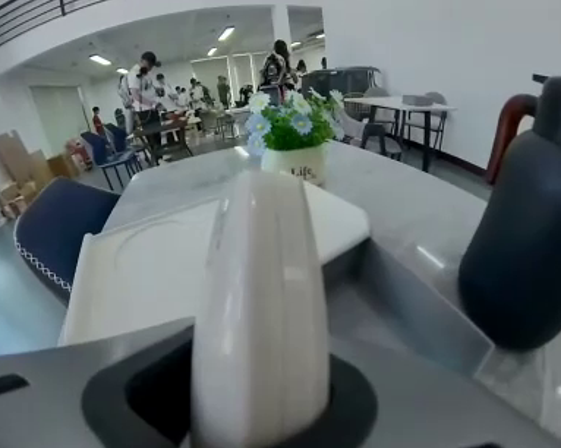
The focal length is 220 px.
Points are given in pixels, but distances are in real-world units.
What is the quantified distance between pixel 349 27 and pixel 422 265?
4386 mm

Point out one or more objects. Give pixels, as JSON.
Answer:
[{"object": "white remote control", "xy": [259, 315]}]

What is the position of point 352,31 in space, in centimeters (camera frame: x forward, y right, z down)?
(295.4, 134.3, -312.4)

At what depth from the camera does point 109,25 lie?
6.783ft

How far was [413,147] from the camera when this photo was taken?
3040mm

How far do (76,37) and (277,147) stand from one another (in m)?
4.527

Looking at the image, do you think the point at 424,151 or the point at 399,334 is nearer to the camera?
the point at 399,334

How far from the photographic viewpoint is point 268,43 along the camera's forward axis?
13.388ft

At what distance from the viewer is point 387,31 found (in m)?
2.489

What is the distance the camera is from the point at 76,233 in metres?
0.295

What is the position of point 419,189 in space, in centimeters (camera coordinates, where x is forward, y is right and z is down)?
(42.0, 27.9, -6.4)

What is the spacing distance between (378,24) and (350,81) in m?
1.058

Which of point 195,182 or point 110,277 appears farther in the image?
point 195,182

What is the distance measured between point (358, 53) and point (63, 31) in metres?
4.926

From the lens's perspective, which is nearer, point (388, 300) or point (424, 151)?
point (388, 300)

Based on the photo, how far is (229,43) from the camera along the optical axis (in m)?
3.898

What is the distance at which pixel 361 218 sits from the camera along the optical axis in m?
0.202

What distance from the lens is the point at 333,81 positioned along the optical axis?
299.6 centimetres
